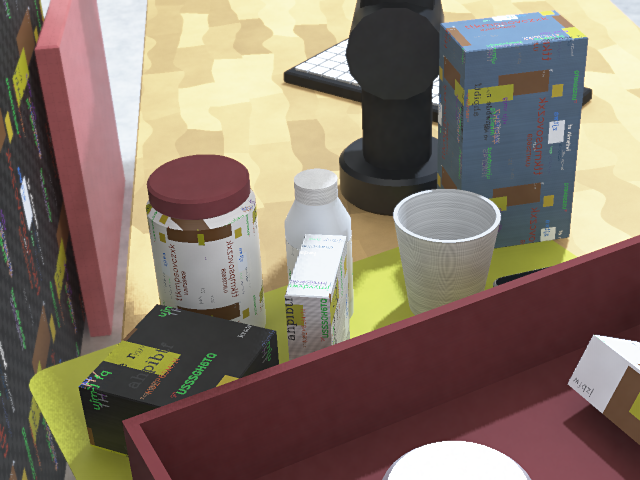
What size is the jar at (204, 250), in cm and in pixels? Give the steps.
Physical size ≈ 10.9 cm
Endpoints: (196, 155), (210, 315)
Size in the image = √((210 − 196)² + (315 − 155)²) = 161 px
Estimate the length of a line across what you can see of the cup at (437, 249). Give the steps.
Physical size ≈ 6.7 cm
Endpoints: (400, 256), (495, 239)
Size in the image = √((495 − 400)² + (256 − 239)²) = 97 px
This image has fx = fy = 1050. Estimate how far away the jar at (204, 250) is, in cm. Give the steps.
Depth = focal length × physical size / size in the image = 1050 × 10.9 / 161 = 71.1 cm
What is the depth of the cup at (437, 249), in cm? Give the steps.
Depth = focal length × physical size / size in the image = 1050 × 6.7 / 97 = 72.5 cm
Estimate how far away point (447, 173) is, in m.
0.836
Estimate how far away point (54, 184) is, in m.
1.984
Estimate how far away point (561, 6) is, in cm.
132.1
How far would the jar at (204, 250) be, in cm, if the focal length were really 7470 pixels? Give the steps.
Depth = focal length × physical size / size in the image = 7470 × 10.9 / 161 = 505.7 cm
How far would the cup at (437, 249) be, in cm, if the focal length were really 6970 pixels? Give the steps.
Depth = focal length × physical size / size in the image = 6970 × 6.7 / 97 = 481.4 cm
